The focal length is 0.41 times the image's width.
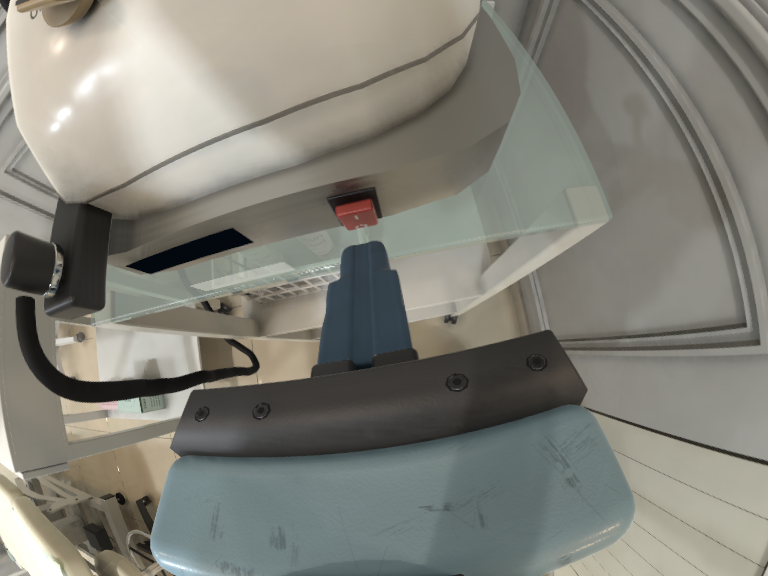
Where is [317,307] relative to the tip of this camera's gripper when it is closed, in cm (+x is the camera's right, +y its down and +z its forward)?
(-10.6, 4.3, 37.2)

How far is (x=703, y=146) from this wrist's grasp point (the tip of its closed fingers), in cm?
38.8

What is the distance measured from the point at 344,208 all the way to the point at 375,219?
23 mm

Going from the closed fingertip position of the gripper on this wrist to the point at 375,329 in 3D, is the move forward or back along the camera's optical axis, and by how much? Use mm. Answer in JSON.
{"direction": "back", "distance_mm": 61}

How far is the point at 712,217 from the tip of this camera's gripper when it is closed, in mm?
396

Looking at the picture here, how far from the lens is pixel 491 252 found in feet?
3.35

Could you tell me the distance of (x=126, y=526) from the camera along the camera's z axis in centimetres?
87.0

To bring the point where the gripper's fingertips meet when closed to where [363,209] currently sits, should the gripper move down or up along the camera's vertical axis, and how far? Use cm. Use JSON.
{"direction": "up", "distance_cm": 2.7}

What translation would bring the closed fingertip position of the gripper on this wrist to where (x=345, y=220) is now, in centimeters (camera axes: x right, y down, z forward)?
(-1.2, -2.4, -0.1)

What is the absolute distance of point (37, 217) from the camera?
0.59 m

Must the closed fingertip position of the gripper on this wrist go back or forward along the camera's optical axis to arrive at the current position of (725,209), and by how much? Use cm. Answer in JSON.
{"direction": "forward", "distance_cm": 2.9}

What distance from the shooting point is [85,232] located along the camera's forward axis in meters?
0.11

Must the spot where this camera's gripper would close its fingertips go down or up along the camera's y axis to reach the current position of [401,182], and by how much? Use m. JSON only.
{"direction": "up", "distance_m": 0.041}

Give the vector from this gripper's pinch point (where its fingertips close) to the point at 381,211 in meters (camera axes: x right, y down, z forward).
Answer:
(0.006, -0.033, 0.019)

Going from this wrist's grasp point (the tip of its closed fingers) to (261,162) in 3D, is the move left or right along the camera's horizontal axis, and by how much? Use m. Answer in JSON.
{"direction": "left", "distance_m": 0.048}

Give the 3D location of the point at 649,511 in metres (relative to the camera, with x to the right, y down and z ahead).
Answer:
(0.476, 0.401, 0.307)

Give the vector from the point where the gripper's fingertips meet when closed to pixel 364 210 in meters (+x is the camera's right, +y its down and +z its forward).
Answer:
(-0.002, -0.027, -0.010)

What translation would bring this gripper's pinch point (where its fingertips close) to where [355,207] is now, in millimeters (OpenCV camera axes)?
(-6, -28, -10)

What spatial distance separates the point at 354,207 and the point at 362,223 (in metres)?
0.02

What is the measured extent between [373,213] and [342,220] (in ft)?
0.05
